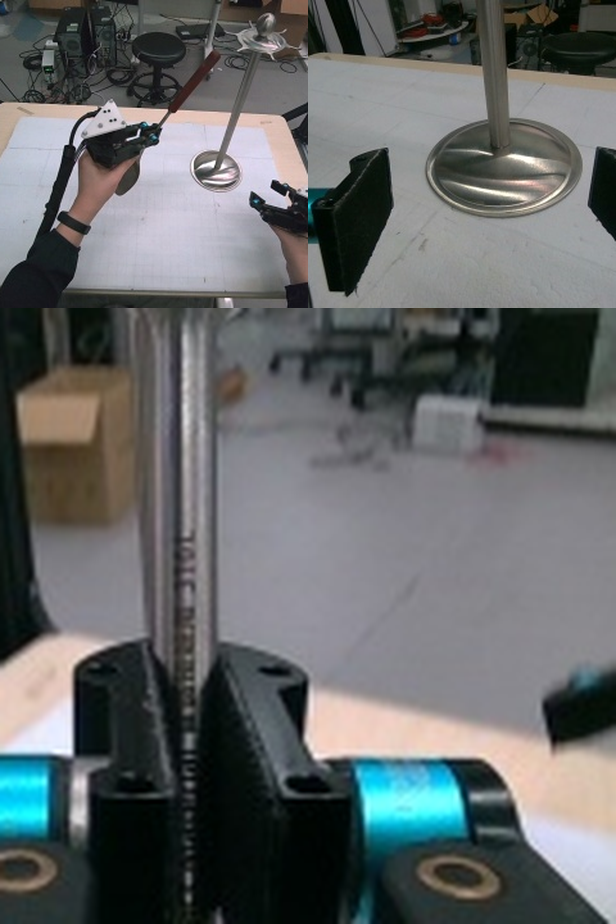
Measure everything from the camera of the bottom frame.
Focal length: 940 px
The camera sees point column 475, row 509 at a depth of 293.0 cm.
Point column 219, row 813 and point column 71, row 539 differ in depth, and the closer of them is point column 219, row 813.
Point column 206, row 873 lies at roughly 9.1 cm from the camera.
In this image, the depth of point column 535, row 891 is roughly 7.3 cm.
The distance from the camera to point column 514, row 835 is 8.6 cm.
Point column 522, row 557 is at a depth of 261.0 cm.
